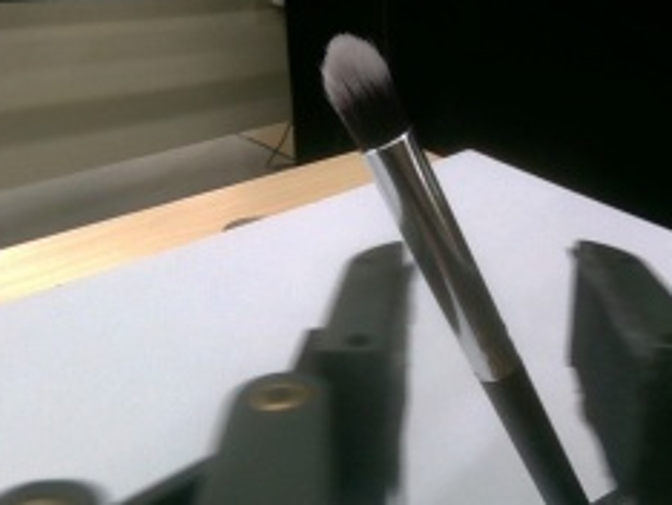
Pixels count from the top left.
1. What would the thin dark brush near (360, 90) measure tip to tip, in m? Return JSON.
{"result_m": 0.014}
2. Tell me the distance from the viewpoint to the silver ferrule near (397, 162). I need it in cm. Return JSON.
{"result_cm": 8.1}
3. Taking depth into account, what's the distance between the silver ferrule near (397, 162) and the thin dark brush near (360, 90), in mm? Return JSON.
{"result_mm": 10}
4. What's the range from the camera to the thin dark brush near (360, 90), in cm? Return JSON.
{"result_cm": 7.7}
